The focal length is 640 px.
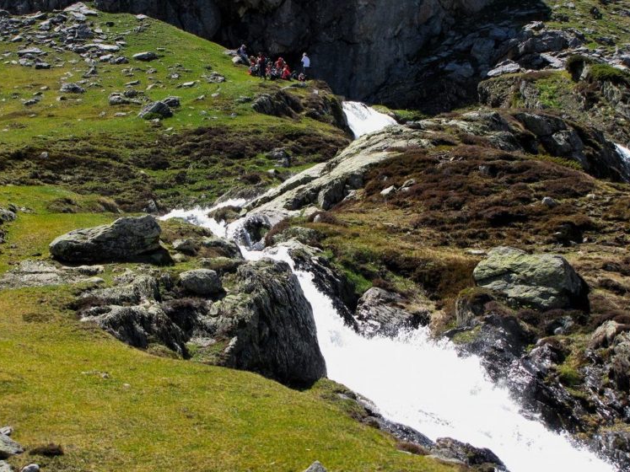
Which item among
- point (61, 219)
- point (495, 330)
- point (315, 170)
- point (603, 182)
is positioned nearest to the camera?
point (495, 330)

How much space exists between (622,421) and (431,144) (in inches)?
1525

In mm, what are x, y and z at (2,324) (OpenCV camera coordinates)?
(-11271, 3175, 22840)

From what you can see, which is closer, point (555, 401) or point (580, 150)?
point (555, 401)

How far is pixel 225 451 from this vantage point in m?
15.5

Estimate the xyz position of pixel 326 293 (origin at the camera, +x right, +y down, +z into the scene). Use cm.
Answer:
(67, 327, 3604)

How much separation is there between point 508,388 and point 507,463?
5021 mm

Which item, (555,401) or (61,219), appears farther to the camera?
(61,219)

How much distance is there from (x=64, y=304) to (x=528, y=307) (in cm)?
2244

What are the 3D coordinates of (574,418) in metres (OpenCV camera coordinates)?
(10.86, 7.64, 26.69)

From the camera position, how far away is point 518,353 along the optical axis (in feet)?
99.8

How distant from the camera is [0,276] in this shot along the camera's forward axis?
2784 cm

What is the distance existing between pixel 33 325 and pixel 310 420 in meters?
11.2

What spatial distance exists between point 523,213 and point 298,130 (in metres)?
40.2

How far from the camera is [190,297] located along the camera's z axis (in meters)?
27.3

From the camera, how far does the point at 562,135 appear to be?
68.6 meters

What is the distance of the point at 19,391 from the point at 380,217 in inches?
1350

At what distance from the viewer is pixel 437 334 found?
109ft

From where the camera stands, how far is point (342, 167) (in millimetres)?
59520

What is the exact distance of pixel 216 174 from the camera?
6805 cm

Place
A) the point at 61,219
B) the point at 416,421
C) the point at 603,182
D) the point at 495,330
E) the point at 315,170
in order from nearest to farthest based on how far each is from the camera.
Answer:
the point at 416,421, the point at 495,330, the point at 61,219, the point at 603,182, the point at 315,170

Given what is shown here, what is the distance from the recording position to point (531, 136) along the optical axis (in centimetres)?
6842

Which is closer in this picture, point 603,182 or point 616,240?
point 616,240
